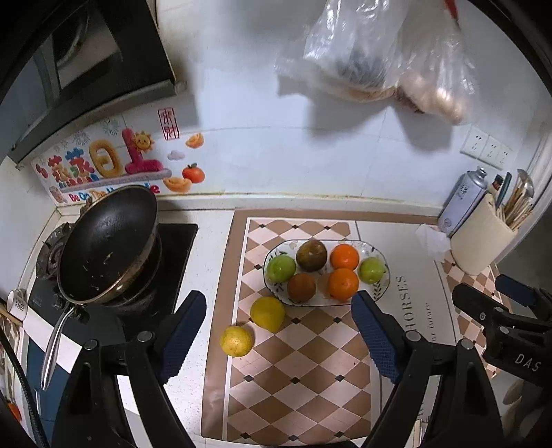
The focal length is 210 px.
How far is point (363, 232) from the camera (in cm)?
52.1
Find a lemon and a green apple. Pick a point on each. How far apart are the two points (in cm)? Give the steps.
Lemon: pixel (267, 312), depth ≈ 34.3 cm
Green apple: pixel (372, 268), depth ≈ 39.3 cm
Difference across the image ≈ 21.8 cm
Depth difference = 39.3 − 34.3 = 5.0 cm
Straight-line distance = √(difference across the image² + depth difference²) = √(21.8² + 5.0²) = 22.4 cm
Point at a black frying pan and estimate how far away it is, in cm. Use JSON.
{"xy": [108, 246], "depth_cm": 40.7}
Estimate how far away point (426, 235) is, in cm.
49.9
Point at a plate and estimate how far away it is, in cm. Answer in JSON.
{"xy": [290, 246], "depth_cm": 47.1}
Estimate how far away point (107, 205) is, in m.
0.412
